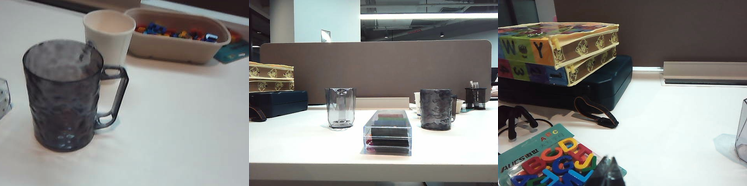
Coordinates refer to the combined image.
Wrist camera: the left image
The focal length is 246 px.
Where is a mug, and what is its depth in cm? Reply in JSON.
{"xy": [66, 96], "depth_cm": 22.2}
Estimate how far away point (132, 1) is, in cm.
60.2
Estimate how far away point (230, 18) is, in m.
0.609
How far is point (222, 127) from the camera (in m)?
0.331
